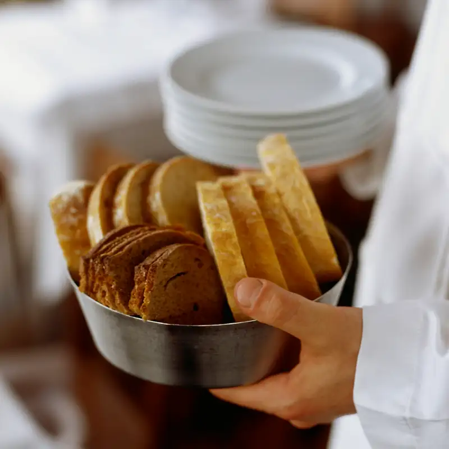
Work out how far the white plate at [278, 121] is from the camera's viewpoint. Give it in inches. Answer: about 41 inches
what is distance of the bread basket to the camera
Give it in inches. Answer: about 30 inches
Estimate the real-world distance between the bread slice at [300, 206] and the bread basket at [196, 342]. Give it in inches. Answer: about 6 inches
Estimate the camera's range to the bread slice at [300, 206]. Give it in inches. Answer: about 32 inches
